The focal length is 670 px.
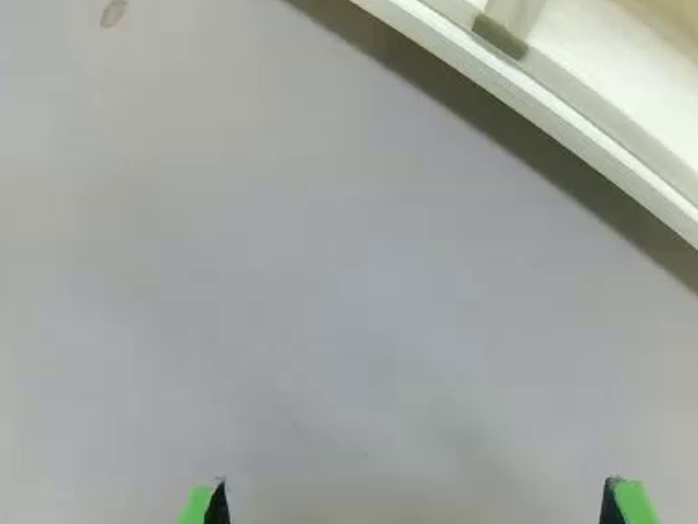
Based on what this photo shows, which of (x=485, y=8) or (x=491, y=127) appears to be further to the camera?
(x=491, y=127)

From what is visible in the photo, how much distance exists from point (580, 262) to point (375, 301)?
0.283ft

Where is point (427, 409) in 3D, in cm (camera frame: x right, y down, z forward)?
(3.0, 5.6, 25.0)

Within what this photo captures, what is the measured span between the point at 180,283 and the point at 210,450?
65 mm

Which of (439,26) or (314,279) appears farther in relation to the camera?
(314,279)

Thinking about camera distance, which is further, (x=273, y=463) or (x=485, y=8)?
(x=273, y=463)

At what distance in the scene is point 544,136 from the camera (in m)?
0.28

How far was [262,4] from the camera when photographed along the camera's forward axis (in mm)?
285

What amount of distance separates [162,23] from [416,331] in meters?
0.17

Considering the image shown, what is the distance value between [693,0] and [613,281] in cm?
12.0

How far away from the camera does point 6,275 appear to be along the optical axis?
253mm

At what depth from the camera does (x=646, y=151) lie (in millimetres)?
215

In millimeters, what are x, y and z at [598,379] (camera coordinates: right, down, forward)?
(100, 47, 256)

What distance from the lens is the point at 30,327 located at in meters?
0.25

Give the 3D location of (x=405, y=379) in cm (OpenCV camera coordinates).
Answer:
(2.1, 4.5, 25.2)

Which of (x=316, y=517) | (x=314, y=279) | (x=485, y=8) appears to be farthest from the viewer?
(x=314, y=279)

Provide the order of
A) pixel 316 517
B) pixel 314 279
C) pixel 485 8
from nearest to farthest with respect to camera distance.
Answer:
1. pixel 485 8
2. pixel 316 517
3. pixel 314 279

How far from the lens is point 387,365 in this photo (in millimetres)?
253

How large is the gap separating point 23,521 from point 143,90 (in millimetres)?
183

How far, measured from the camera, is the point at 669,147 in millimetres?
209

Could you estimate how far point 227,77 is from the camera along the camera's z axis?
10.88 inches

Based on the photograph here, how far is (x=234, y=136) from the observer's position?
271mm

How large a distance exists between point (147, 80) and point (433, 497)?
207mm
